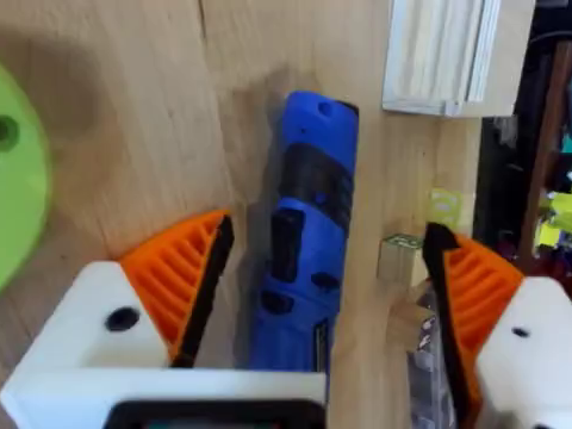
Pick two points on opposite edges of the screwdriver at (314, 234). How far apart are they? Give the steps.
Actual span ≈ 3.9 cm
Edges: (270, 229), (346, 239)
Span in pixels = √((346 - 270)² + (239 - 229)²) = 77 px
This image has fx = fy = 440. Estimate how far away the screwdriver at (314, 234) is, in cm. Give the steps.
Distance = focal length × actual span / span in pixels = 440 × 3.9 / 77 = 22.3 cm
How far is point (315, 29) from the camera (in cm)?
22.2
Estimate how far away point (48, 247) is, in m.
0.15
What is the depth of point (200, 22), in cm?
17.2
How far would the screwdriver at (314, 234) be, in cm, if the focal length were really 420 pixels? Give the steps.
Distance = focal length × actual span / span in pixels = 420 × 3.9 / 77 = 21.3 cm
